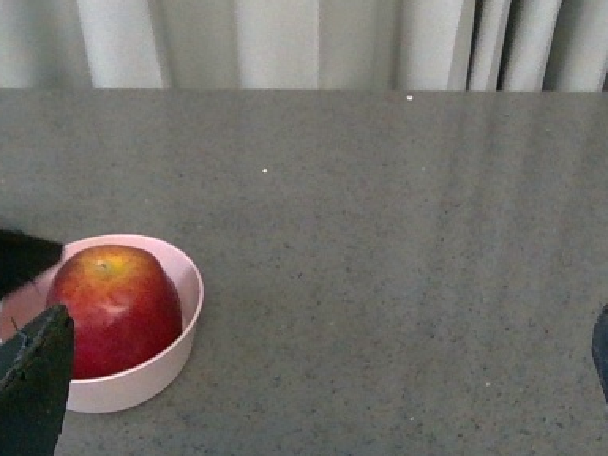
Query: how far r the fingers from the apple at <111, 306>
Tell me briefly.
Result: Looks like 0.259m.
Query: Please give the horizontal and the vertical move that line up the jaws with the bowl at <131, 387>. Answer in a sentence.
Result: Jog 0.091m left and 0.202m down.
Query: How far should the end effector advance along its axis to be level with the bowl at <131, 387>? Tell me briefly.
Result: About 0.166m along the axis.
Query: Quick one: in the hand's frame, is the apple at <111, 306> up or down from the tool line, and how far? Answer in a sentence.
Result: Move the gripper 0.157m down.
